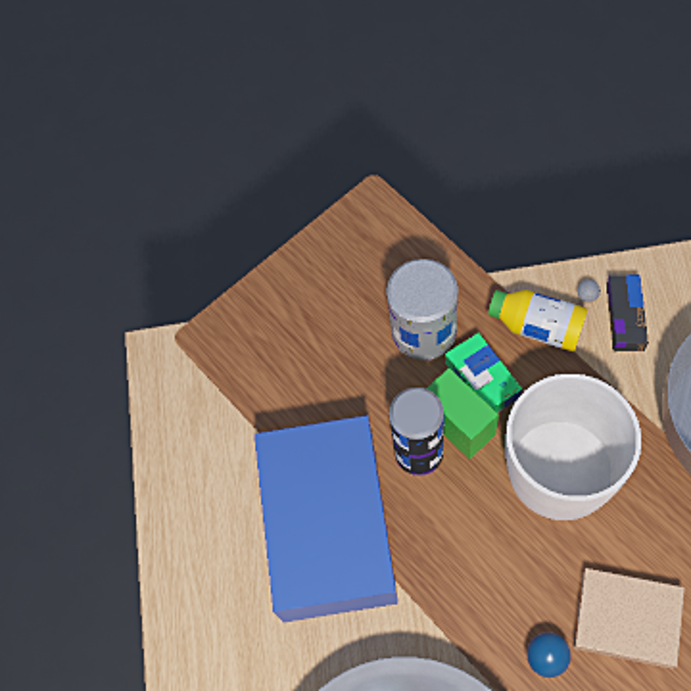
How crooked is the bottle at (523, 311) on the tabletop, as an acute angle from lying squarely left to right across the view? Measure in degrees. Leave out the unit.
22
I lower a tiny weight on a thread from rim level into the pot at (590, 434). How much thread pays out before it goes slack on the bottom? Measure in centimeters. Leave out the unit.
10.9
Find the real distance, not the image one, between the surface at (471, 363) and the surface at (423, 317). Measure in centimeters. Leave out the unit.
9.7
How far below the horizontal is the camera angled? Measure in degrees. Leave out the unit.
66
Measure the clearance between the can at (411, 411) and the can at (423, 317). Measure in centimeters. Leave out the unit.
8.1
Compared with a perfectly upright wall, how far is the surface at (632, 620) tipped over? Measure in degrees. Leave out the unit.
90
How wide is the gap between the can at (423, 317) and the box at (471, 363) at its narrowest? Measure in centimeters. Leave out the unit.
0.9
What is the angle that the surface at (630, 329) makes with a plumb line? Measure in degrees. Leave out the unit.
90
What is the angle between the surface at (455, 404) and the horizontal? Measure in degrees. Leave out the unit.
1
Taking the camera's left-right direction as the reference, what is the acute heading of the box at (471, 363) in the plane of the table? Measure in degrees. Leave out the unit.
58
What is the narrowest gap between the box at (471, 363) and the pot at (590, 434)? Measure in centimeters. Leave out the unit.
3.0
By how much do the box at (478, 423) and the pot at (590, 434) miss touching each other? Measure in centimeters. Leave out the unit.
1.6
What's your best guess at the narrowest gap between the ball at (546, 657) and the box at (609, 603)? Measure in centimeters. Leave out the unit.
0.6
